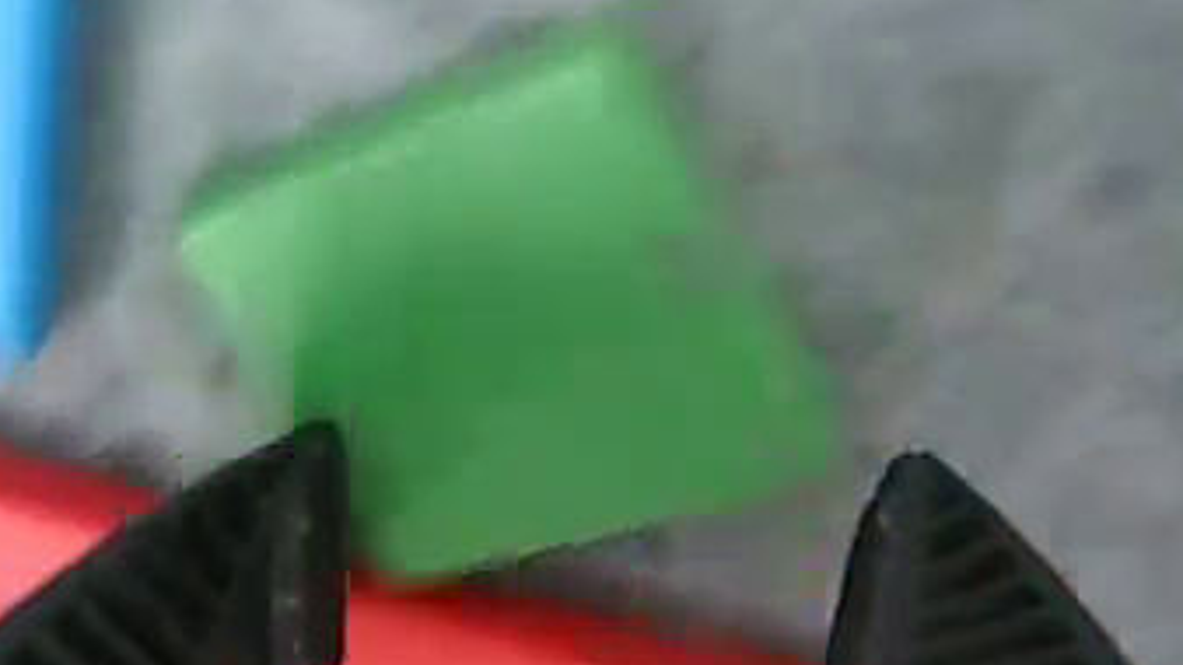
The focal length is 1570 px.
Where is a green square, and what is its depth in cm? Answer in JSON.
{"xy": [509, 292], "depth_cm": 10.6}
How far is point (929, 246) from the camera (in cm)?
11.6
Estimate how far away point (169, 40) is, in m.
0.109
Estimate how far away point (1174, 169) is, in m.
0.114
